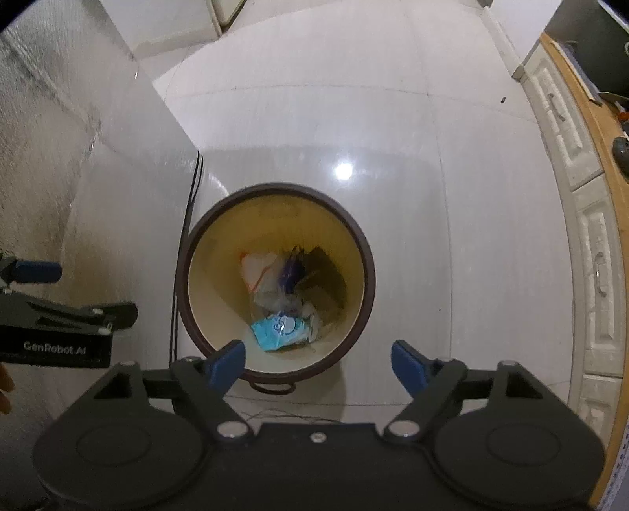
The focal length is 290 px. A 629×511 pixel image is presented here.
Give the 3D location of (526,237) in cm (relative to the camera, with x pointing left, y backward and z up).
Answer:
(-53.4, -62.5, 9.4)

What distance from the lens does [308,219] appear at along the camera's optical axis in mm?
449

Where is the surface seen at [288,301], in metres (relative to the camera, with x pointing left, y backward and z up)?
(0.061, -0.530, -0.051)

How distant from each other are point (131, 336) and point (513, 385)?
1.740 ft

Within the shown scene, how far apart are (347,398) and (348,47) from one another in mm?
998

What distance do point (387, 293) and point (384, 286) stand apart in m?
0.02

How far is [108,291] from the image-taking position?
0.36 m

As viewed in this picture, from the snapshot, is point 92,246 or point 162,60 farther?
point 162,60

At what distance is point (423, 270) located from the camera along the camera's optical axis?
0.62m

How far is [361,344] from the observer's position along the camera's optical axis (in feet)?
1.95

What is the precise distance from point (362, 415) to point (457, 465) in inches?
23.41

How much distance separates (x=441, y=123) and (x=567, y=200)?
1.437 ft

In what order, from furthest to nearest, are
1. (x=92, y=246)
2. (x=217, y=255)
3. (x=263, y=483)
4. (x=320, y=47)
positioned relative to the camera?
(x=320, y=47), (x=217, y=255), (x=92, y=246), (x=263, y=483)

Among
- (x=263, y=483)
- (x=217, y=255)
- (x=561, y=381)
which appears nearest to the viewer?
(x=263, y=483)

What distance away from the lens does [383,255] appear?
0.62 m

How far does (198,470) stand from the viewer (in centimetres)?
4.2

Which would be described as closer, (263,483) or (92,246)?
(263,483)

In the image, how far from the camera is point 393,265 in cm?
61.9

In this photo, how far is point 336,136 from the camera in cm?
67.0

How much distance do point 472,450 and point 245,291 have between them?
1.786 feet

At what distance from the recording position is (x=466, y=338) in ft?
1.94

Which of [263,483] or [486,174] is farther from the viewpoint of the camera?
[486,174]

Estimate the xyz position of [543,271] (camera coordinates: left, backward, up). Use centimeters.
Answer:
(-58.4, -61.1, 0.6)
